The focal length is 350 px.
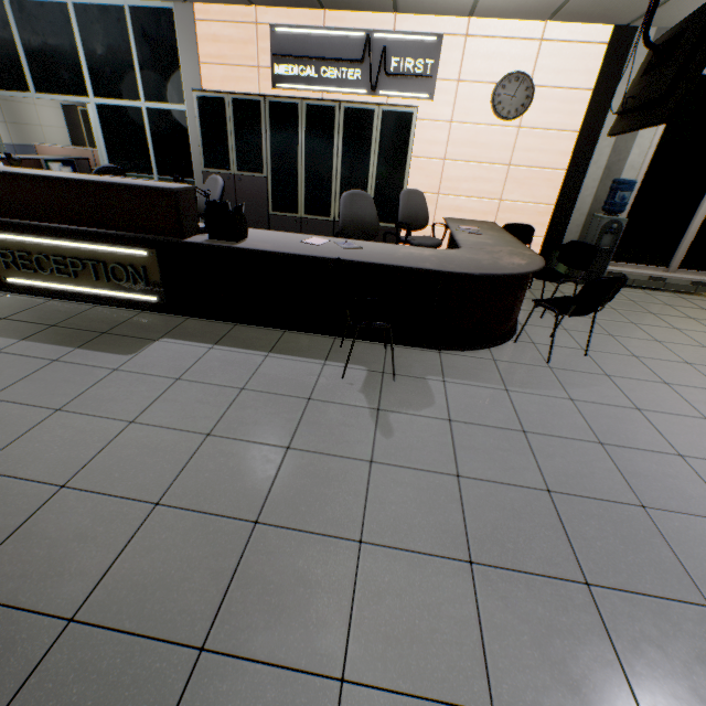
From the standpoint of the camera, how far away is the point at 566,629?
4.53 ft

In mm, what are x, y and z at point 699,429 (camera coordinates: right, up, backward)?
(2541, -562, -2586)

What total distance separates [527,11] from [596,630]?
6.27m

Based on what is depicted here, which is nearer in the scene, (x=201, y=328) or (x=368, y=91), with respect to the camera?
(x=201, y=328)

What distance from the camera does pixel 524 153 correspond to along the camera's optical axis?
5.40 meters

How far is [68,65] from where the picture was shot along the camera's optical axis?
5742 millimetres

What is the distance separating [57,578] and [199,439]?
843 mm

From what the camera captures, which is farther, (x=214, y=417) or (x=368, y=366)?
(x=368, y=366)

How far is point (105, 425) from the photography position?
7.07 feet

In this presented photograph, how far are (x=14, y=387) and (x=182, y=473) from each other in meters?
1.53

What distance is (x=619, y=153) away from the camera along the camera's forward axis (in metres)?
5.23

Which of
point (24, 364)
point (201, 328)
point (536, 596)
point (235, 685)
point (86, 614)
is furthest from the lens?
point (201, 328)

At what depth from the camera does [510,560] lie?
1605mm

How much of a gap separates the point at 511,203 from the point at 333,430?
17.4 feet

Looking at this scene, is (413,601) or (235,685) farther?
(413,601)

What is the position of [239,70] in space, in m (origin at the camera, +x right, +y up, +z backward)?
(-1.74, 4.34, -5.42)

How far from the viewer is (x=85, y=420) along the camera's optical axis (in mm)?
2174

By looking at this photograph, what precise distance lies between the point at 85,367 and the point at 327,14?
564cm

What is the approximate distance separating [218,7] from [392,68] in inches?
105

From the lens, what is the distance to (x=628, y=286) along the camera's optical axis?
5855 mm

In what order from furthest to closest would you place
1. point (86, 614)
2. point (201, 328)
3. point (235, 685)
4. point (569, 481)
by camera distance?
point (201, 328), point (569, 481), point (86, 614), point (235, 685)

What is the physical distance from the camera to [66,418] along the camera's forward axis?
2.18m

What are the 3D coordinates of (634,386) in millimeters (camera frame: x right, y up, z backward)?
(2439, -291, -3055)
